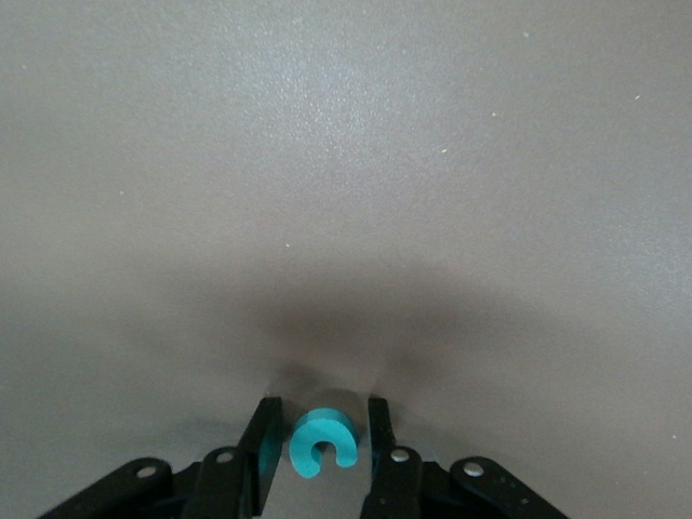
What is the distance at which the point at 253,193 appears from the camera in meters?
0.14

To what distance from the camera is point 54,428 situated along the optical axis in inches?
6.11

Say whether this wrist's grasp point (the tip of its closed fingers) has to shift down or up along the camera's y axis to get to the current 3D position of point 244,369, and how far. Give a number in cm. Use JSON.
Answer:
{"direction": "up", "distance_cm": 2.4}

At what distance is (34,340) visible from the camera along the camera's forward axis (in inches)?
5.91

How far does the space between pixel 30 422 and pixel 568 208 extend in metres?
0.21

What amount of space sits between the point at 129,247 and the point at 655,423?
205 mm

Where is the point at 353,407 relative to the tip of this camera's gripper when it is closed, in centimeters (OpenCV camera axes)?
(1.2, -0.9, -0.9)

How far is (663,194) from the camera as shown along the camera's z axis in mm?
146

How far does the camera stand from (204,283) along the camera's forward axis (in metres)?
0.15

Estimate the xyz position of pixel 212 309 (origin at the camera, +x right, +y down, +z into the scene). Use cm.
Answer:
(-4.9, 1.6, 14.9)

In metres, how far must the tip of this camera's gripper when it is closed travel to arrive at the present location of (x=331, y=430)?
0.02

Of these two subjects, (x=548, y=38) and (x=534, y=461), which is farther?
(x=534, y=461)

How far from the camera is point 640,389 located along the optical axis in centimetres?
15.6

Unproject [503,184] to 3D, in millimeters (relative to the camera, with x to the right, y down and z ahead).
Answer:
(53, -28, 144)

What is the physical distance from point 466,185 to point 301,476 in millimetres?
124

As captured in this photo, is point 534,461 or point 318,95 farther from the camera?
point 534,461

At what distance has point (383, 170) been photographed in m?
0.14

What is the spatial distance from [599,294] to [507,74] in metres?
0.08

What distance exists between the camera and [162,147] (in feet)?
0.46

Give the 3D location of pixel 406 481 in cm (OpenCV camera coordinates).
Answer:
(1.4, 5.4, 10.3)

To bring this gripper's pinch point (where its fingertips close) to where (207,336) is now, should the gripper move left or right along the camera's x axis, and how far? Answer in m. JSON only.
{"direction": "left", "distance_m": 0.041}

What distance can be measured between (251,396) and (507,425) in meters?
0.10

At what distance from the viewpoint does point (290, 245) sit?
146 mm

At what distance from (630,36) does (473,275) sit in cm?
9.4
